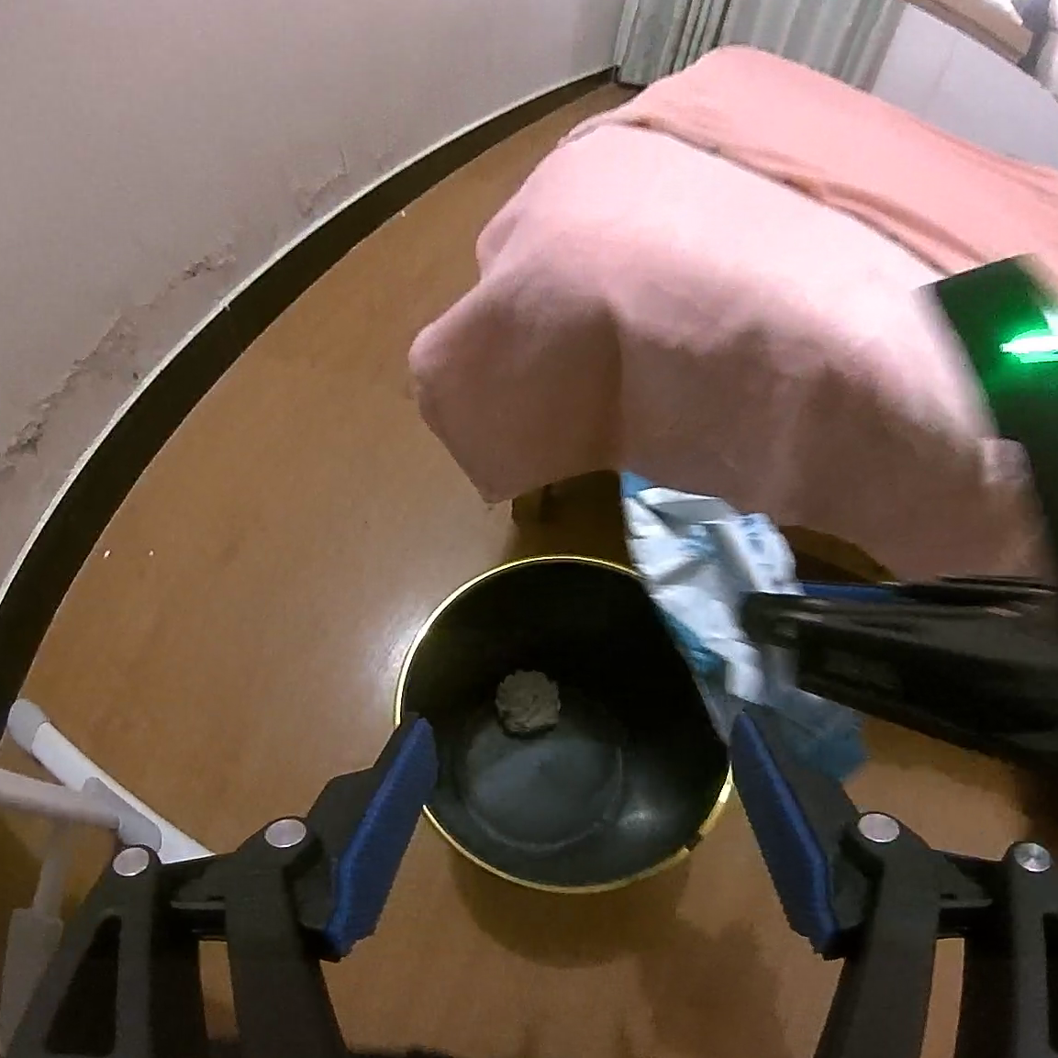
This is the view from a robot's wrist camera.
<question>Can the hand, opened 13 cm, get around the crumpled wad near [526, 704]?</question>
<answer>yes</answer>
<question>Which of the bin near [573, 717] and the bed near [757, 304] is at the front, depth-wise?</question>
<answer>The bed.</answer>
